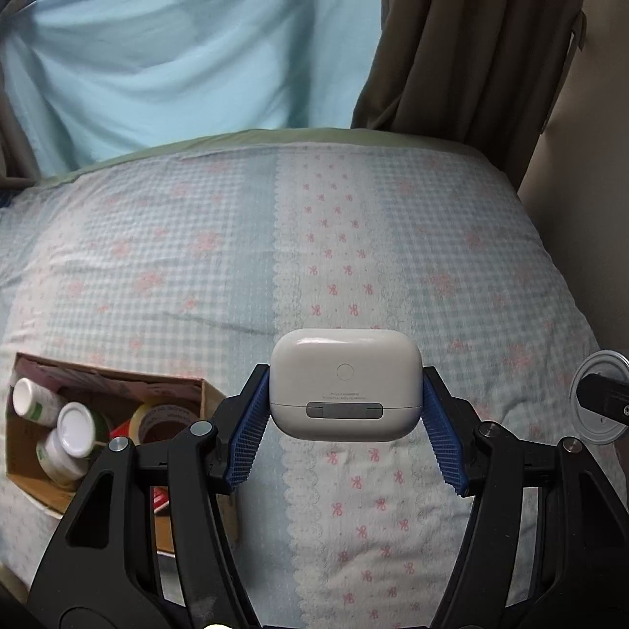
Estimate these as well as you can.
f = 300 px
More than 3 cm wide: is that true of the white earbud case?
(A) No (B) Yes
B
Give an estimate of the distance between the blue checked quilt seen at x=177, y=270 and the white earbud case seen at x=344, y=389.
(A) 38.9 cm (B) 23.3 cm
A
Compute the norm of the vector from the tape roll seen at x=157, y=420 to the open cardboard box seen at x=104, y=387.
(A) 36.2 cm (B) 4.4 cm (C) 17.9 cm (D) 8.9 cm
D
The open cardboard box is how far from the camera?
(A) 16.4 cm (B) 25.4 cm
B
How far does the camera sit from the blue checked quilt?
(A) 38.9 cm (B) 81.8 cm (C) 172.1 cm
A
